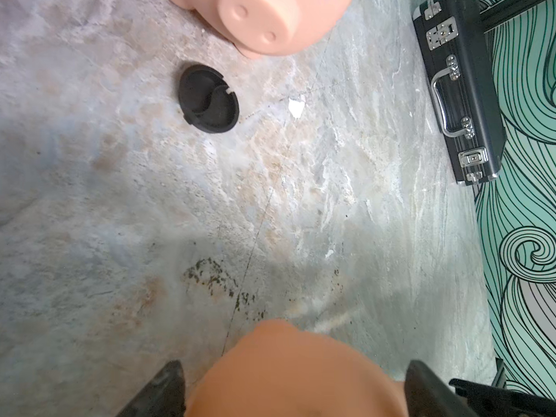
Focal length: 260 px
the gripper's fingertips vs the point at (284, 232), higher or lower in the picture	lower
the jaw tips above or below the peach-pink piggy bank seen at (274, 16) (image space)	below
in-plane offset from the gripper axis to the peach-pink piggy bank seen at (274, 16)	0.7 centimeters left, then 11.1 centimeters up
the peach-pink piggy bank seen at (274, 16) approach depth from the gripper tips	8.2 centimeters
